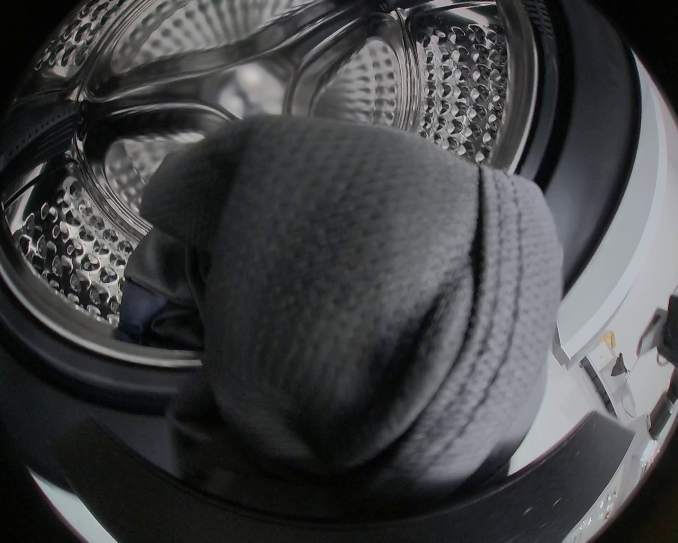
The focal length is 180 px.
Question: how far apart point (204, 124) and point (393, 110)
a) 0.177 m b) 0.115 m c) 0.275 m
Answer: c

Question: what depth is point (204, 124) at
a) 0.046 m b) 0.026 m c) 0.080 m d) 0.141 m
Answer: d

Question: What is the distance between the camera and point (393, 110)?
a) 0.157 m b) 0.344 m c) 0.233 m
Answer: c

